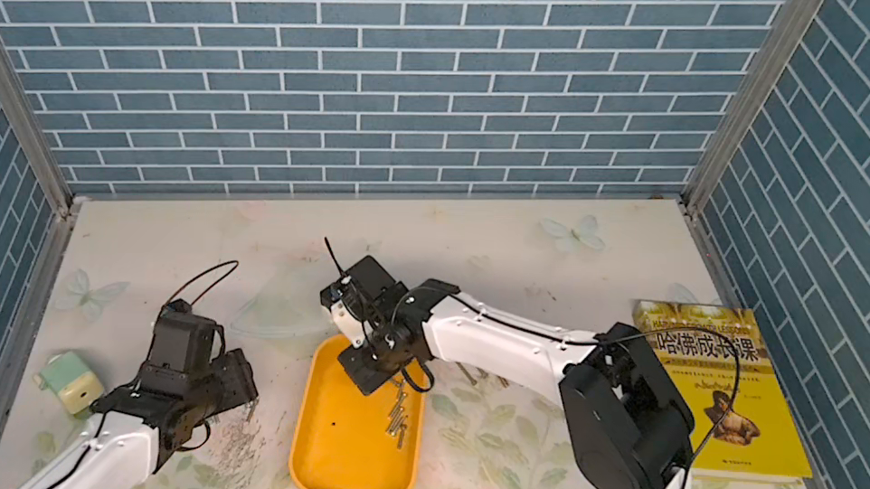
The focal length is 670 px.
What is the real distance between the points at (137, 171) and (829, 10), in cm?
112.5
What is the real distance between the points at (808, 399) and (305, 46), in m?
0.914
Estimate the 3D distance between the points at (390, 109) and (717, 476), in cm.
73.1
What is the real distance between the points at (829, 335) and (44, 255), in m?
1.260
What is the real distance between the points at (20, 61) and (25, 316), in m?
0.417
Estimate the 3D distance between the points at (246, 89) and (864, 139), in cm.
88.0
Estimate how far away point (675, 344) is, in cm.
99.7
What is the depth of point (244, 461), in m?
0.913
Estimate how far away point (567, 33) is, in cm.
101.0
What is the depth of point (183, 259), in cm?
113.6
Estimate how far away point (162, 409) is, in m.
0.632
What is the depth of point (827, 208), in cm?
93.7
